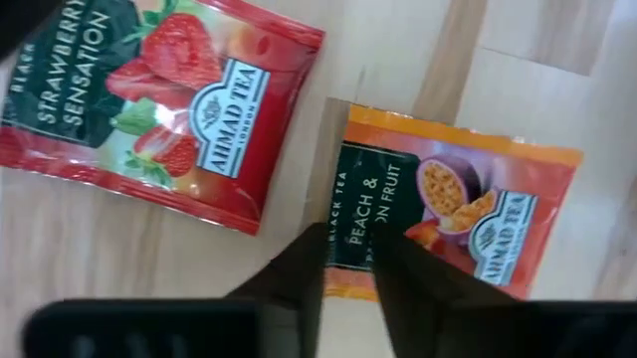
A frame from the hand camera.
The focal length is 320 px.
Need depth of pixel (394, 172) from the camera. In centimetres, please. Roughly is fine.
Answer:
9 cm.
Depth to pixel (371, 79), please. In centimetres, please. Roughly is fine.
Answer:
8 cm.
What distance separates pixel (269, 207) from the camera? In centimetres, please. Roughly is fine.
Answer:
8 cm.
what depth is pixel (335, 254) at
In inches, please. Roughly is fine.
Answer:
4 in.
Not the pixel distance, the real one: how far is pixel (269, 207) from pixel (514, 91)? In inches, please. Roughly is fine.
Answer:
3 in.
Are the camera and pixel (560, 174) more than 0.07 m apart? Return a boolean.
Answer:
True
